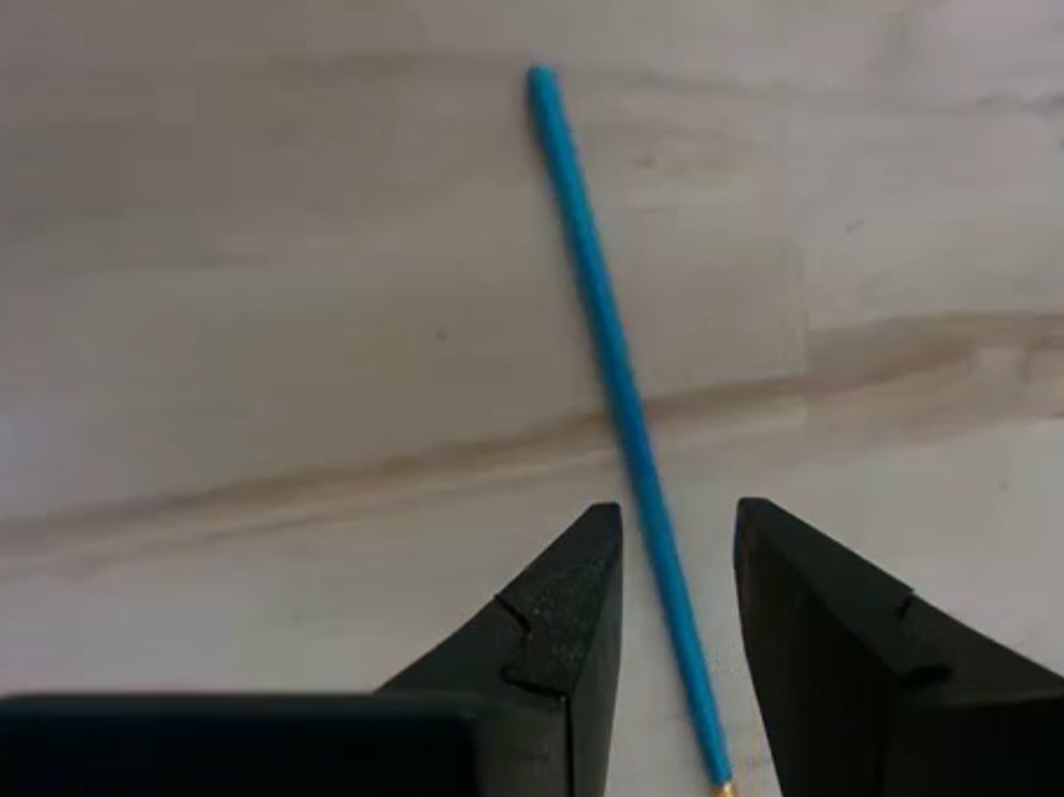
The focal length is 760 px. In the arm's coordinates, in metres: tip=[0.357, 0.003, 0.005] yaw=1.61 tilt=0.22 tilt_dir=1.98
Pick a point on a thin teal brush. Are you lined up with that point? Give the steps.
Thin teal brush: pixel (605, 324)
Going straight down, the gripper lands at: (648, 484)
Gap right in the image ≈ -0.008 m
Gap up in the image ≈ 0.027 m
Image right, in the arm's axes = (cos(yaw), sin(yaw)) = (cos(1.61), sin(1.61)) = (-0.039, 0.999)
Image up, in the arm's axes = (-sin(yaw), cos(yaw)) = (-0.999, -0.039)
Move = gap right * image right + gap up * image up = -0.008 * (-0.039, 0.999) + 0.027 * (-0.999, -0.039) = (-0.027, -0.009) m
Target = tip + move = (0.357, 0.003) + (-0.027, -0.009) = (0.330, -0.006) m
Distance to move = sqrt((-0.027)^2 + (-0.009)^2) = 0.028 m
Lined up (within 0.02 m)? 0.028 >= 0.02, so no
